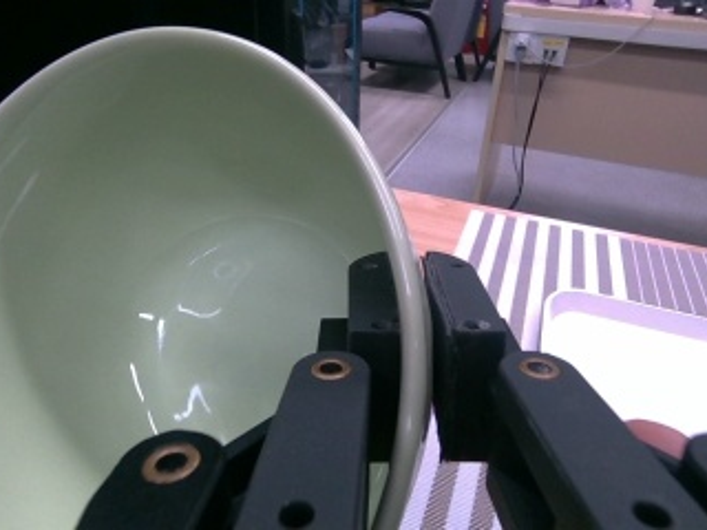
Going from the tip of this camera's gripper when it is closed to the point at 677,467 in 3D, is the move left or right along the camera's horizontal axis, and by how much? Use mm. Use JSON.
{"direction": "right", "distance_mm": 28}

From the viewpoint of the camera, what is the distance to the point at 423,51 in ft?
10.646

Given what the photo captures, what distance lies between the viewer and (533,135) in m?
1.529

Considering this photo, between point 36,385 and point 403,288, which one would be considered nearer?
point 403,288

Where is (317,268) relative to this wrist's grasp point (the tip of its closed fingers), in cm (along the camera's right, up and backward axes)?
(-2.5, 0.7, -5.4)

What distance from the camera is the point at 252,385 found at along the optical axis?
0.170 meters

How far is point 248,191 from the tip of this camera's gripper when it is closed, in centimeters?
8.3

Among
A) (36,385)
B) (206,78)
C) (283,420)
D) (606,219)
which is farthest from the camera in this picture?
(606,219)

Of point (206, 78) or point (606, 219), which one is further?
point (606, 219)

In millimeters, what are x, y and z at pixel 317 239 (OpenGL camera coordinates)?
(-12, 9, -166)

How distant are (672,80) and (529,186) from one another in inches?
32.69

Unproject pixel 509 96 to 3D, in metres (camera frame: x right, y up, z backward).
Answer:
(0.498, 0.540, -1.514)

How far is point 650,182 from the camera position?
7.105ft

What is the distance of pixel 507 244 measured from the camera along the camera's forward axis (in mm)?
466

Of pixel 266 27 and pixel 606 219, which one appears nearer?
pixel 266 27

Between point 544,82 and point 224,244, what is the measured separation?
1510 millimetres

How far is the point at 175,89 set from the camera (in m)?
0.133

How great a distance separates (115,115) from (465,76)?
4050 mm

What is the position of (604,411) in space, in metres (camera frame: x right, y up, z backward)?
(0.032, -0.019, -0.061)

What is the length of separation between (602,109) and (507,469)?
5.254 ft

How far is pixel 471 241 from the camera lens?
467mm

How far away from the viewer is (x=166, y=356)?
6.96 inches

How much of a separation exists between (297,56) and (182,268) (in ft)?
4.866

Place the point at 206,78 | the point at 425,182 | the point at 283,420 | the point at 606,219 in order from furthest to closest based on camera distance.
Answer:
1. the point at 425,182
2. the point at 606,219
3. the point at 206,78
4. the point at 283,420

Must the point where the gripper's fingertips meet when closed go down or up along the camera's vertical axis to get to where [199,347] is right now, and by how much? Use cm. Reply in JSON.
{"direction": "down", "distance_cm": 2.2}

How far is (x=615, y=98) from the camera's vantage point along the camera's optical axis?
1.382 m

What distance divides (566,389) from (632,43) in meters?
1.574
